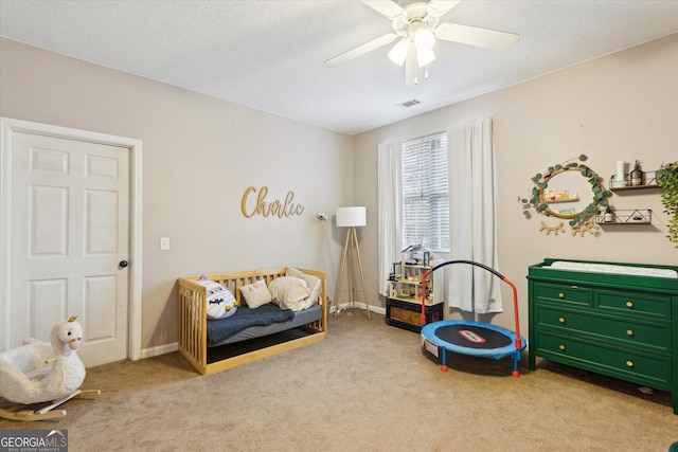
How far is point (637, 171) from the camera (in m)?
2.527
